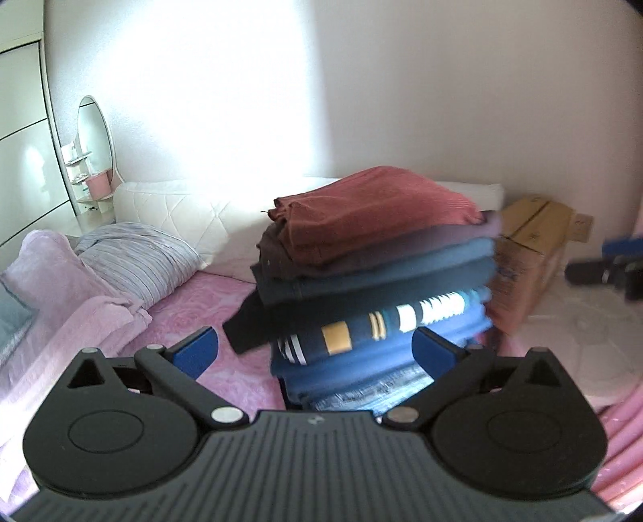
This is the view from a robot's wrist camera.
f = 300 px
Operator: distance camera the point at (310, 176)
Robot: Approximately 92.8 centimeters.
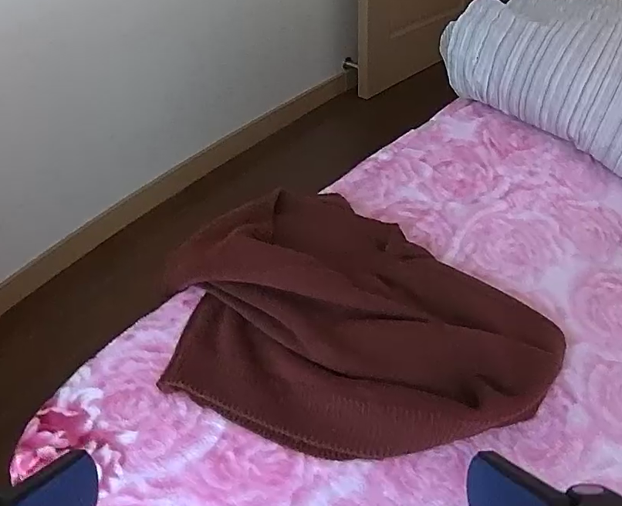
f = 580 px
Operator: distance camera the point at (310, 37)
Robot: Approximately 176.9 centimeters.
